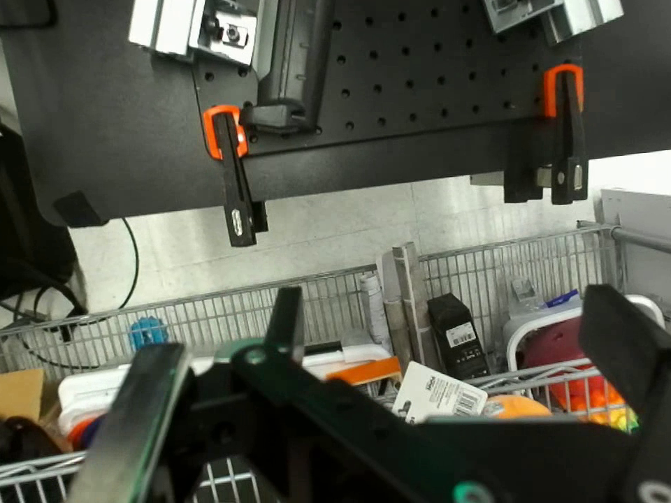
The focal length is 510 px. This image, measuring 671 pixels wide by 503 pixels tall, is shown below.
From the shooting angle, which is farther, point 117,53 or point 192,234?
point 192,234

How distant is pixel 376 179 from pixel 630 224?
83.8 centimetres

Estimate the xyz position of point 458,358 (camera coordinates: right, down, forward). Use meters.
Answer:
(0.240, 0.210, 0.995)

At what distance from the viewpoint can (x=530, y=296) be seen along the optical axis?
3.550 feet

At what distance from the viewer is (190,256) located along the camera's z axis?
1195mm

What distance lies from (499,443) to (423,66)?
360 mm

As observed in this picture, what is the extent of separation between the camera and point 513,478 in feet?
0.270

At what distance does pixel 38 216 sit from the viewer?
1075 mm

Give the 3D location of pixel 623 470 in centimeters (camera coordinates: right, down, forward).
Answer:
(4.2, 3.2, 7.3)

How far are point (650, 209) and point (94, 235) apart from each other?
1.174 m

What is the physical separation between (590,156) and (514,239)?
715 mm

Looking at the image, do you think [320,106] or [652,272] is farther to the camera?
[652,272]

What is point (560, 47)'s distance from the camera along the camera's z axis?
1.308 ft

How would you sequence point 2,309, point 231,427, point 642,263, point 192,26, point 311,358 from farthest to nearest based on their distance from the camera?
point 2,309 → point 642,263 → point 311,358 → point 192,26 → point 231,427

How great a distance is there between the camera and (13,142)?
1.073 metres

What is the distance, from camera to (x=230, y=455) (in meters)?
0.117

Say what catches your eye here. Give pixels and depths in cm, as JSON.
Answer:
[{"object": "black table", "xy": [396, 153], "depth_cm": 42.0}]

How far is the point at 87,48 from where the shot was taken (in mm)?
403
